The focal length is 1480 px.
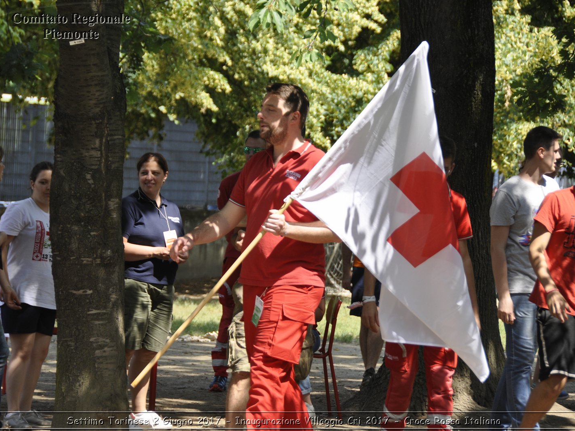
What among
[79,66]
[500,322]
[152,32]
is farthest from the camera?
[500,322]

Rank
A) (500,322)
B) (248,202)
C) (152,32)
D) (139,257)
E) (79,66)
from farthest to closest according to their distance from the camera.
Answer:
(500,322), (152,32), (139,257), (248,202), (79,66)

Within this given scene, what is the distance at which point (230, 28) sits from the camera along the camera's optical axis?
103ft

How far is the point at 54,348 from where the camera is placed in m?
20.4

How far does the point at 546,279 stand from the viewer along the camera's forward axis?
9.57 metres

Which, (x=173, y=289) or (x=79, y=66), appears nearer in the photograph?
(x=79, y=66)

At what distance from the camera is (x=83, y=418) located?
27.5ft

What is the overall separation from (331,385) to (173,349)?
5.67m

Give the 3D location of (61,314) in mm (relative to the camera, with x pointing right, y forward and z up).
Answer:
(-1286, 8419, -560)

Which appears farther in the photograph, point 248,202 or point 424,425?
point 424,425

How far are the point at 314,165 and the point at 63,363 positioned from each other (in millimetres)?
2234

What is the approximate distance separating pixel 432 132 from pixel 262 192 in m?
1.22

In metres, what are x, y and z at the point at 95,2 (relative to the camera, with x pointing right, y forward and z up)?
(-1.09, 8.43, 1.21)

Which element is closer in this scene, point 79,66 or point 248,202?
point 79,66

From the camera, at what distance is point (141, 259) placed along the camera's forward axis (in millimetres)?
11662

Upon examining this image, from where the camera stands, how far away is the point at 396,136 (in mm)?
9369

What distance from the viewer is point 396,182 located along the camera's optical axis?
931cm

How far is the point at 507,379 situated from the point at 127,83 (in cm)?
1122

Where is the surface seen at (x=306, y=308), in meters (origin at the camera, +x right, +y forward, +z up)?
(0.12, 9.02, -0.57)

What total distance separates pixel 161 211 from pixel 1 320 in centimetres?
170

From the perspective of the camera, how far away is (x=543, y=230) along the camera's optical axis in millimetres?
9832

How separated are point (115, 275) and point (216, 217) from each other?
5.38ft

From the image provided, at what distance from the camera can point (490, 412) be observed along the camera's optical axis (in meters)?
12.2
